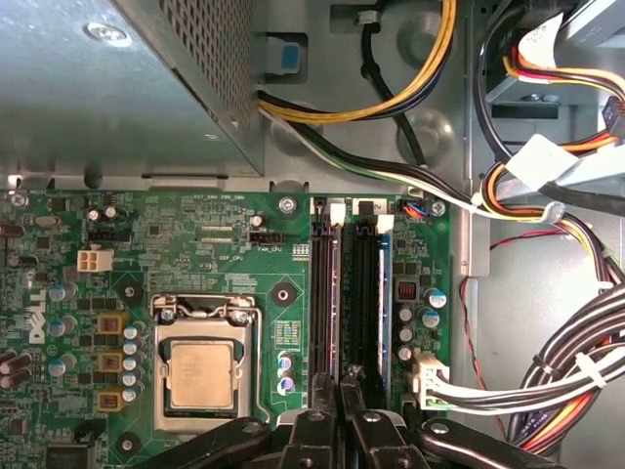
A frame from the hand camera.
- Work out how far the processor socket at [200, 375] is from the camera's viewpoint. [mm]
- 183 mm.
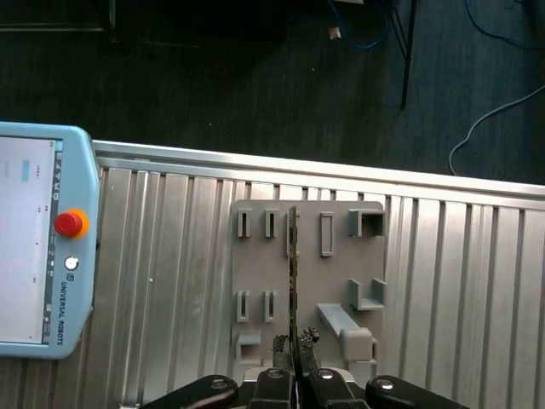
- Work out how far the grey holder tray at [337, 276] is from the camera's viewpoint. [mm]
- 463 mm.
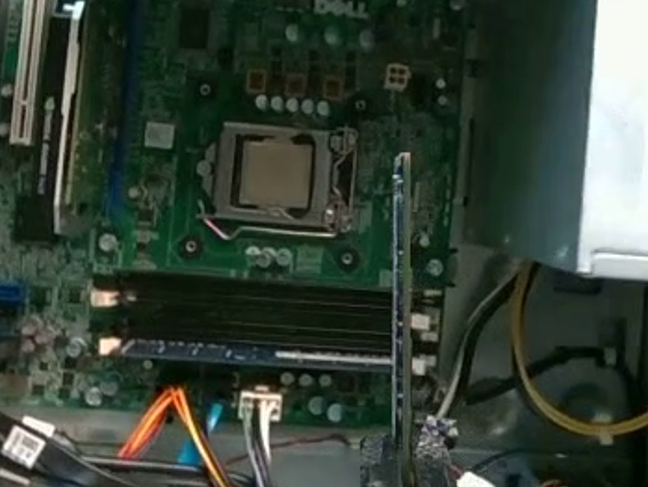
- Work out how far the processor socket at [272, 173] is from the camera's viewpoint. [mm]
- 350 mm.
